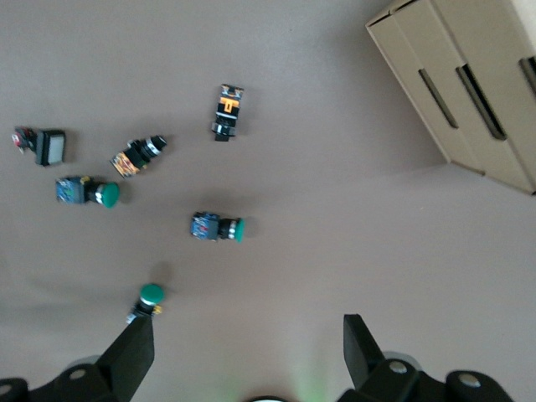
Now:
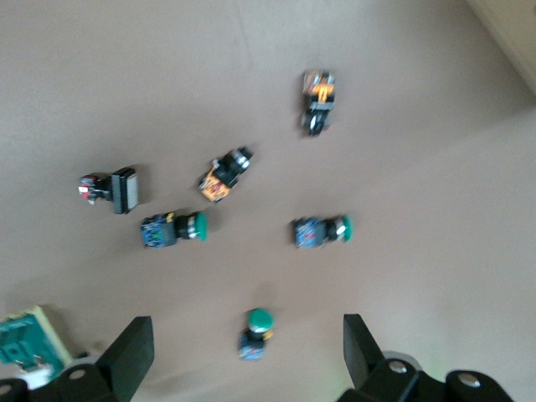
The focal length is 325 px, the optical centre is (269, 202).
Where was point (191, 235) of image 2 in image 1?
[97, 200]
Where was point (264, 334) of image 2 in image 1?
[154, 308]
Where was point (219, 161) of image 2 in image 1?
[134, 142]
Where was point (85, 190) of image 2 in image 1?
[16, 138]
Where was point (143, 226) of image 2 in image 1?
[58, 181]
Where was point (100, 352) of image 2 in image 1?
[6, 283]
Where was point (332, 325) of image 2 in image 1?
[220, 319]
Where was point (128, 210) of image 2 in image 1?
[48, 164]
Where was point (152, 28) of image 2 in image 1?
[98, 19]
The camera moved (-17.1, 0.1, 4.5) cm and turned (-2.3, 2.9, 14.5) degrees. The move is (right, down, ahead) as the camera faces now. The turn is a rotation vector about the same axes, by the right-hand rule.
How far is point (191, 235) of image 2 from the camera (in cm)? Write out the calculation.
Same point in image 1: (97, 200)
Lens distortion: small
Corrected for the turn = (97, 200) rotated by (2.3, -2.9, -14.5) degrees = (79, 233)
Disparity in x = 79 - 191 = -112 px
Pixels from centre = 79 - 269 = -190 px
Depth = (focal length · move right - pixels from centre · move ahead) / disparity = (325 · (-17.1) - (-190) · 4.5) / (-112) = (-5557.5 - (-855)) / (-112) = -4702.5 / (-112) = 42.0 cm
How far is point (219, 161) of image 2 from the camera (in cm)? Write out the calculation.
Same point in image 1: (134, 142)
Lens distortion: small
Corrected for the turn = (134, 142) rotated by (2.3, -2.9, -14.5) degrees = (101, 166)
Disparity in x = 101 - 219 = -118 px
Pixels from centre = 101 - 269 = -168 px
Depth = (focal length · move right - pixels from centre · move ahead) / disparity = (325 · (-17.1) - (-168) · 4.5) / (-118) = (-5557.5 - (-756)) / (-118) = -4801.5 / (-118) = 40.7 cm
